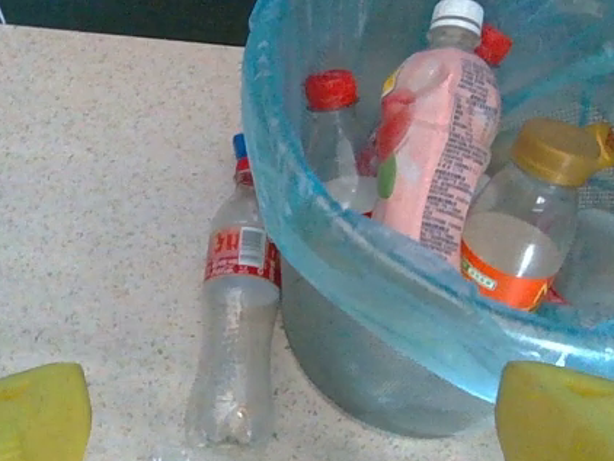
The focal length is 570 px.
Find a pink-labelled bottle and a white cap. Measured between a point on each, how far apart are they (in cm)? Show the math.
Pink-labelled bottle: pixel (443, 102), depth ≈ 30.4 cm
White cap: pixel (454, 10), depth ≈ 33.2 cm
Gap in the image plane ≈ 5.9 cm
Depth gap = 33.2 − 30.4 = 2.8 cm
Straight-line distance = √(gap in the image plane² + depth gap²) = √(5.9² + 2.8²) = 6.5 cm
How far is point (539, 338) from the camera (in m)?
0.18
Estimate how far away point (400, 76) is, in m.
0.33
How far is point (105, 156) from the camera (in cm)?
56.4
